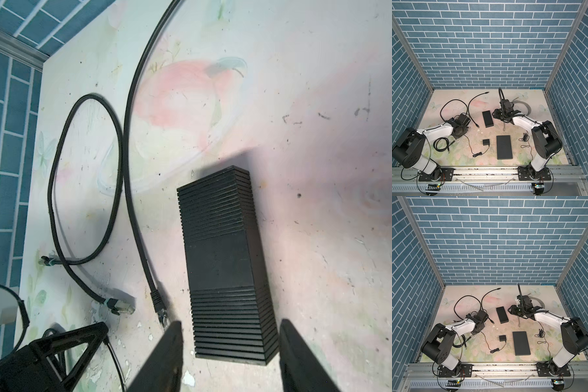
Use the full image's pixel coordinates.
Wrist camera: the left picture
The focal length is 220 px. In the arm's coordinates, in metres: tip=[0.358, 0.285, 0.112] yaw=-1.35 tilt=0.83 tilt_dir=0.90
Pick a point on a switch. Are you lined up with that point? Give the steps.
Switch: pixel (223, 258)
Going straight down, the gripper lands at: (293, 289)
Offset right in the image ≈ -0.046 m
Offset up in the image ≈ 0.023 m
Image right, in the arm's axes = (cos(yaw), sin(yaw)) = (cos(-1.35), sin(-1.35)) = (0.219, -0.976)
Image up, in the arm's axes = (-sin(yaw), cos(yaw)) = (0.976, 0.219)
Move = offset right · image right + offset up · image up = -0.046 · (0.219, -0.976) + 0.023 · (0.976, 0.219) = (0.012, 0.050) m
Goal = tip + move = (0.358, 0.285) + (0.012, 0.050) = (0.370, 0.335) m
Distance to move = √(0.012² + 0.050²) = 0.051 m
Lined up (within 0.02 m)? 0.051 ≥ 0.02, so no
